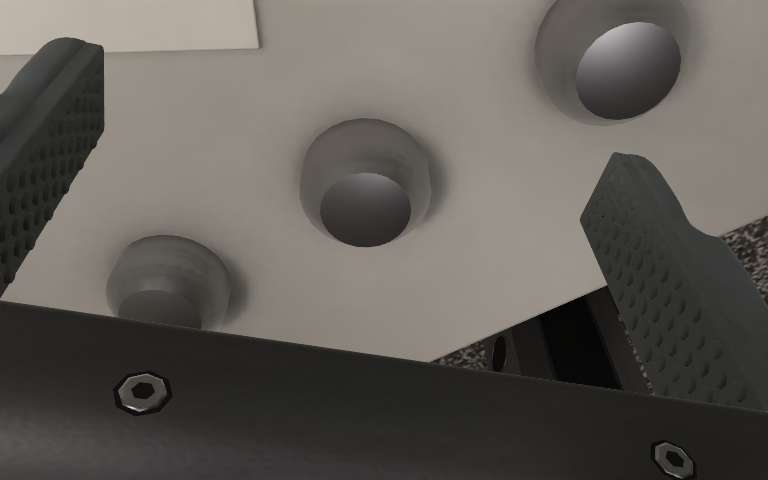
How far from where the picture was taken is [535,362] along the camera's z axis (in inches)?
40.37

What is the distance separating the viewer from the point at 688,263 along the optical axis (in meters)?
0.123

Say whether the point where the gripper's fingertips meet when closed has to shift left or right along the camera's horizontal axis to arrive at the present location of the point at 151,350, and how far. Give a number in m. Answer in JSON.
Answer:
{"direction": "left", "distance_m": 0.017}

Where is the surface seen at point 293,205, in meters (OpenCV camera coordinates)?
(-0.066, -0.025, 0.497)

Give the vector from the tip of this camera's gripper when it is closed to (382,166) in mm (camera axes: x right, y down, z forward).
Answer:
(3, -25, 281)

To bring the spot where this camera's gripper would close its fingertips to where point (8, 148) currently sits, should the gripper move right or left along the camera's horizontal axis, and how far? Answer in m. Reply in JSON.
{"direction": "left", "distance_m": 0.052}

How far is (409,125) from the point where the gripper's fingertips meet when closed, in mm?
315

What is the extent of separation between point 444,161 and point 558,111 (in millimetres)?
84

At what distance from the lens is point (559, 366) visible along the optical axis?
103.0cm

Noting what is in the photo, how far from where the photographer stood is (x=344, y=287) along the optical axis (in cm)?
54.7

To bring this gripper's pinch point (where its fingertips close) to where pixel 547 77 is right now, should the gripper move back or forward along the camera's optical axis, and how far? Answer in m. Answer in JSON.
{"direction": "forward", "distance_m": 0.261}

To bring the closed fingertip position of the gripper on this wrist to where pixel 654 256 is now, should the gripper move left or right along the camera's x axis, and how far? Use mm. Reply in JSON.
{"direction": "right", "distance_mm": 56}

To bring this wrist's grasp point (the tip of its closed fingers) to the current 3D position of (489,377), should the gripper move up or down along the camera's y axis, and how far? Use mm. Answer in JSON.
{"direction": "down", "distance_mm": 36}

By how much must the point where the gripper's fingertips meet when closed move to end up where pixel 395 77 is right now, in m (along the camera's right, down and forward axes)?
(0.012, -0.083, 0.288)

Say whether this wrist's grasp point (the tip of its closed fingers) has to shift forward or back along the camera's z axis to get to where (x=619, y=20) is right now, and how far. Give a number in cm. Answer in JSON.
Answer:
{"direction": "forward", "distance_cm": 22.6}

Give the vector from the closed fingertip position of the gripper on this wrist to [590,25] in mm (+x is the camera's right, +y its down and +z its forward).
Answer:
(120, -99, 232)

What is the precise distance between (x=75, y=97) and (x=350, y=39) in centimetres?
31.7

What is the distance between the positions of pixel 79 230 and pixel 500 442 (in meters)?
0.503

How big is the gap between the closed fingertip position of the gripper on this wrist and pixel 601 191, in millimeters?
55

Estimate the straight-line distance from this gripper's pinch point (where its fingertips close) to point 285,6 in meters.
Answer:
0.289
